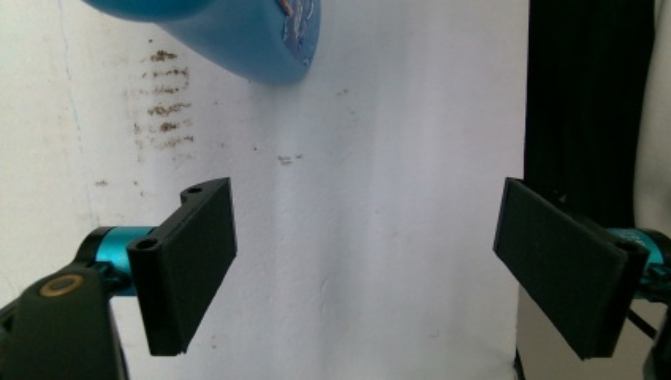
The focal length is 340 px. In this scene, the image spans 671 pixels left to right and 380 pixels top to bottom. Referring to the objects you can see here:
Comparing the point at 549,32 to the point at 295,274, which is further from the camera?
the point at 549,32

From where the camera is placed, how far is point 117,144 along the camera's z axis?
9.00 inches

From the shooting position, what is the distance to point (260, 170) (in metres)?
0.232

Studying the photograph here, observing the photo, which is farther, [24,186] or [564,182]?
[564,182]

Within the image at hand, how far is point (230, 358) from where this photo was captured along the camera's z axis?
0.249 m

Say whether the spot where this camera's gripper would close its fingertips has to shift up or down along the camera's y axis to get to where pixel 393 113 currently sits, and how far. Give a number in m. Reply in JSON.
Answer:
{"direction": "up", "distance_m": 0.059}

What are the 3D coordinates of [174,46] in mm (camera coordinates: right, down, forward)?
(-104, -93, 221)

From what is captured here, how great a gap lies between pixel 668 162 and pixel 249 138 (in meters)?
0.337

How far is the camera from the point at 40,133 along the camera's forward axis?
227mm

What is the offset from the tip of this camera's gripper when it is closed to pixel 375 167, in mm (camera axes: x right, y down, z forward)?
(18, -23, 120)

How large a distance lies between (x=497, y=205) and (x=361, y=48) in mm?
141

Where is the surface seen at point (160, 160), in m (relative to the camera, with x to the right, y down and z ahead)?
(-0.118, -0.020, 0.230)

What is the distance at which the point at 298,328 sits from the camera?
24.7 centimetres

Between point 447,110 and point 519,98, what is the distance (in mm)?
50

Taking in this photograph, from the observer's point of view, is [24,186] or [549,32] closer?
[24,186]

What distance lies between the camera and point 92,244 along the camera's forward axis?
3.00 inches

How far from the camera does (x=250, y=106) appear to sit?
0.227 m

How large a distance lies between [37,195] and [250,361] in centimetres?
18.7

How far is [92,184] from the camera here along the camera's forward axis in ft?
0.761

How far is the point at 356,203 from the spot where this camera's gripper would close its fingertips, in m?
0.123

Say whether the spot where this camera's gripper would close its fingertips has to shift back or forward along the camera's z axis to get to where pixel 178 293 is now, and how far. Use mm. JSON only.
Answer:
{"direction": "back", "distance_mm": 43}

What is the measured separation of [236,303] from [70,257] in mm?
120

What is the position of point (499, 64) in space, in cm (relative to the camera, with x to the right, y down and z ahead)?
(10.8, -8.3, 22.6)

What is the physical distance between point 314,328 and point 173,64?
20.4cm

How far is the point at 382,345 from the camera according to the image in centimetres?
25.0
